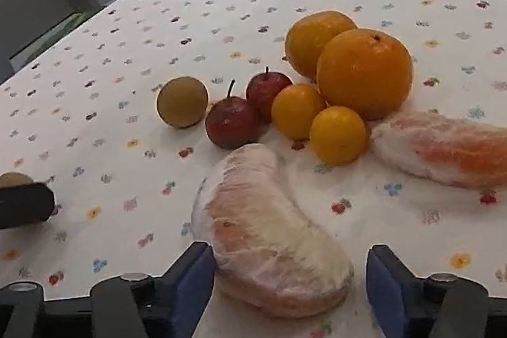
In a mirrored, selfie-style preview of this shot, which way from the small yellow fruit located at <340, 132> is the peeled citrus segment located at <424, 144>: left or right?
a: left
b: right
a
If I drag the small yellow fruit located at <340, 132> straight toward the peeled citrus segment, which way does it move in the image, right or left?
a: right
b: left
a
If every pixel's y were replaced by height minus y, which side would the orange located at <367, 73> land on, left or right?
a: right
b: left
a
